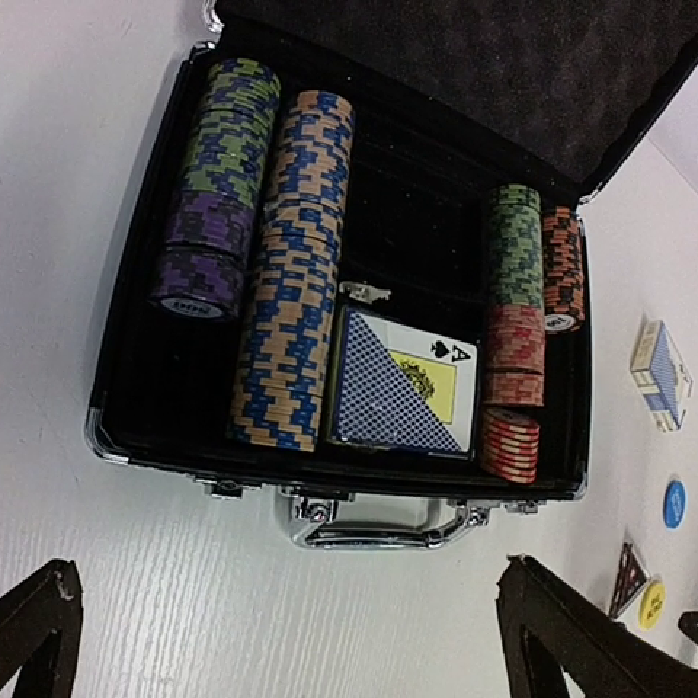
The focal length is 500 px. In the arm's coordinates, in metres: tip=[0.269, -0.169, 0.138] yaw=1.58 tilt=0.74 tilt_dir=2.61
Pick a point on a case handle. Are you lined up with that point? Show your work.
Case handle: pixel (380, 521)
Going straight down, the gripper lands at: (165, 501)
Offset right in the picture ≈ 0.117 m
Offset up in the picture ≈ -0.018 m
Picture right, in the arm's axes = (cos(yaw), sin(yaw)) = (cos(1.58), sin(1.58)) = (-0.009, 1.000)
Picture up, in the arm's axes = (-sin(yaw), cos(yaw)) = (-1.000, -0.009)
Move = offset right × picture right + offset up × picture up = 0.117 × (-0.009, 1.000) + (-0.018) × (-1.000, -0.009) = (0.017, 0.117) m
New position = tip + move = (0.269, -0.169) + (0.017, 0.117) = (0.286, -0.052) m
Length of the move = √(0.017² + 0.117²) = 0.118 m
Lined up (within 0.02 m)? 0.118 ≥ 0.02, so no
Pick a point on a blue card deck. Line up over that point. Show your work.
Blue card deck: pixel (402, 380)
Going straight down, the gripper lands at: (165, 501)
Offset right in the picture ≈ 0.111 m
Offset up in the picture ≈ 0.058 m
Picture right, in the arm's axes = (cos(yaw), sin(yaw)) = (cos(1.58), sin(1.58)) = (-0.009, 1.000)
Picture up, in the arm's axes = (-sin(yaw), cos(yaw)) = (-1.000, -0.009)
Move = offset right × picture right + offset up × picture up = 0.111 × (-0.009, 1.000) + 0.058 × (-1.000, -0.009) = (-0.059, 0.110) m
New position = tip + move = (0.269, -0.169) + (-0.059, 0.110) = (0.210, -0.059) m
Length of the move = √((-0.059)² + 0.110²) = 0.125 m
Lined up to begin with (within 0.02 m)? 0.125 ≥ 0.02, so no
